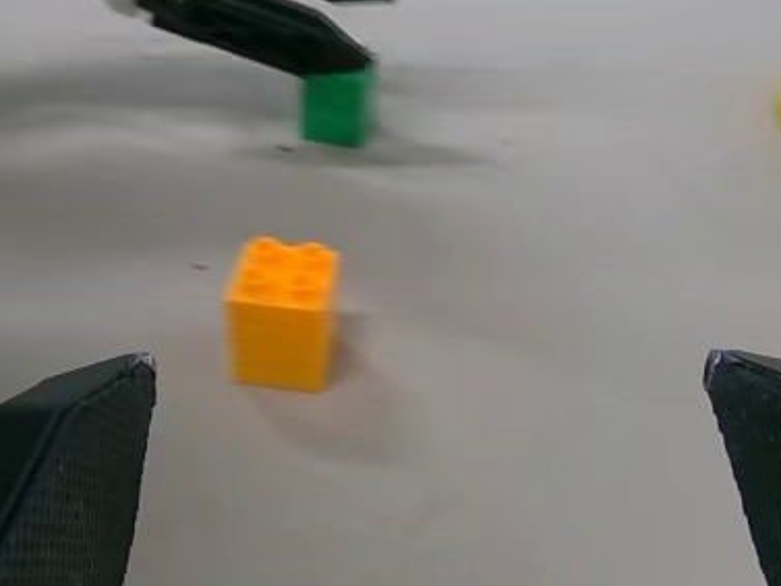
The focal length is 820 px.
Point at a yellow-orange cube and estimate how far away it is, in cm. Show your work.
Position in the image: (284, 311)
Endpoints: (278, 387), (283, 242)
Size in pixels = √((283 − 278)² + (387 − 242)²) = 145 px
True size ≈ 4.6 cm
Depth = focal length × true size / size in pixels = 820 × 4.6 / 145 = 26.0 cm
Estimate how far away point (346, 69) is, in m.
0.349
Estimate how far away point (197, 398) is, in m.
0.259
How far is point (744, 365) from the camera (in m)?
0.095
